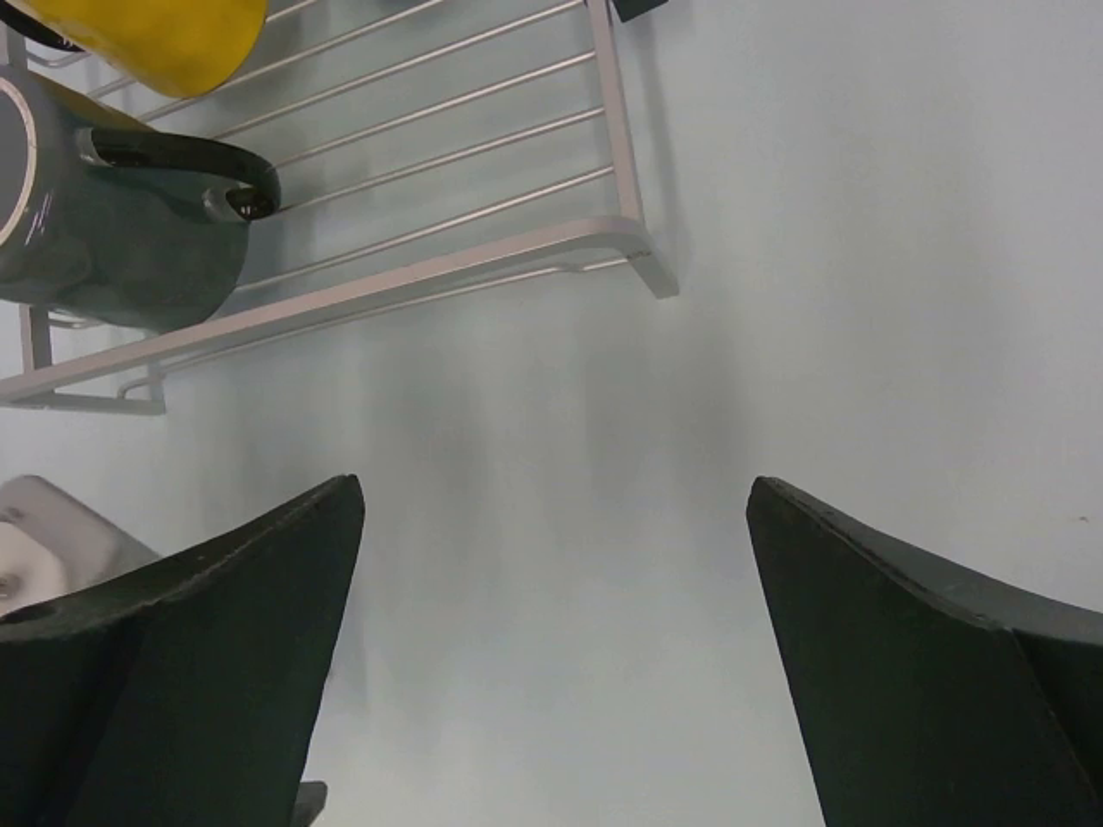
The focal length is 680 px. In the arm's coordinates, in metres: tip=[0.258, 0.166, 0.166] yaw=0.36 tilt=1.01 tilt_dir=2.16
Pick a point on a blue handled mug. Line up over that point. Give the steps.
Blue handled mug: at (124, 216)
Where the gripper would land: (680, 479)
Gap right in the image ~ -0.186 m
Gap up in the image ~ 0.102 m
Image right, in the arm's axes = (cos(yaw), sin(yaw)) = (cos(0.36), sin(0.36)) = (0.936, 0.352)
Image up, in the arm's axes = (-sin(yaw), cos(yaw)) = (-0.352, 0.936)
Move = gap right * image right + gap up * image up = -0.186 * (0.936, 0.352) + 0.102 * (-0.352, 0.936) = (-0.210, 0.030) m
New position = tip + move = (0.258, 0.166) + (-0.210, 0.030) = (0.048, 0.196) m
Distance to move = sqrt((-0.210)**2 + 0.030**2) = 0.212 m
Lined up before the move (within 0.02 m)? 0.212 >= 0.02, so no
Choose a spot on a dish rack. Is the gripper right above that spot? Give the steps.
Dish rack: at (262, 314)
Where the gripper would land: (680, 479)
Gap right in the image ~ -0.131 m
Gap up in the image ~ 0.062 m
Image right, in the arm's axes = (cos(yaw), sin(yaw)) = (cos(0.36), sin(0.36)) = (0.936, 0.352)
Image up, in the arm's axes = (-sin(yaw), cos(yaw)) = (-0.352, 0.936)
Move = gap right * image right + gap up * image up = -0.131 * (0.936, 0.352) + 0.062 * (-0.352, 0.936) = (-0.144, 0.012) m
New position = tip + move = (0.258, 0.166) + (-0.144, 0.012) = (0.114, 0.178) m
Distance to move = sqrt((-0.144)**2 + 0.012**2) = 0.144 m
Lined up (within 0.02 m)? 0.144 >= 0.02, so no
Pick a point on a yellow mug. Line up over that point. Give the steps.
Yellow mug: at (181, 47)
Where the gripper would land: (680, 479)
Gap right in the image ~ -0.197 m
Gap up in the image ~ 0.191 m
Image right, in the arm's axes = (cos(yaw), sin(yaw)) = (cos(0.36), sin(0.36)) = (0.936, 0.352)
Image up, in the arm's axes = (-sin(yaw), cos(yaw)) = (-0.352, 0.936)
Move = gap right * image right + gap up * image up = -0.197 * (0.936, 0.352) + 0.191 * (-0.352, 0.936) = (-0.252, 0.109) m
New position = tip + move = (0.258, 0.166) + (-0.252, 0.109) = (0.006, 0.275) m
Distance to move = sqrt((-0.252)**2 + 0.109**2) = 0.275 m
Lined up before the move (within 0.02 m)? 0.275 >= 0.02, so no
